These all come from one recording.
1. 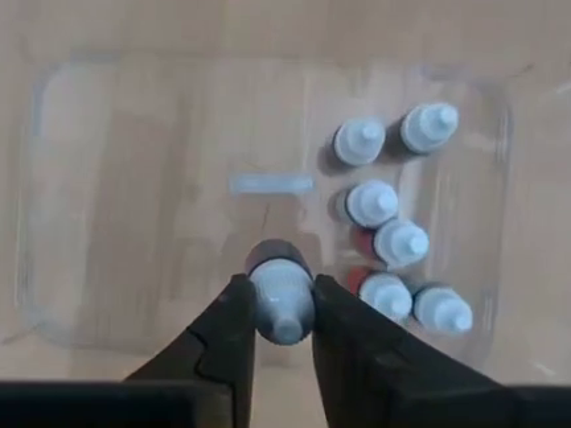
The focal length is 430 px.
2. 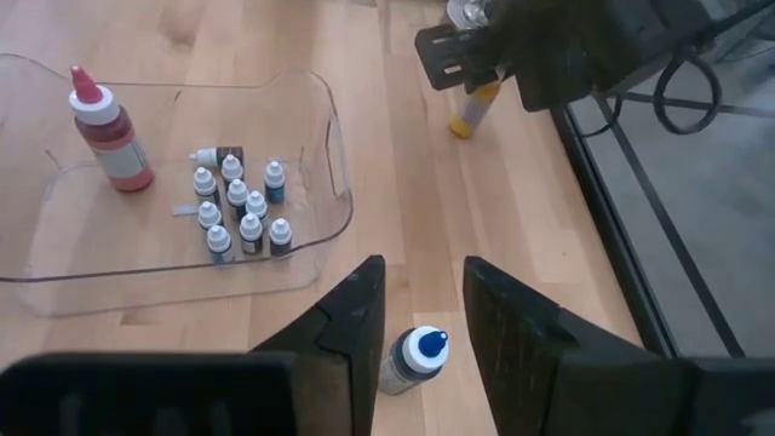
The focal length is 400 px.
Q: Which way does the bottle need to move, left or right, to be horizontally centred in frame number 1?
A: Left.
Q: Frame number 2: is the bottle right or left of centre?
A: Left.
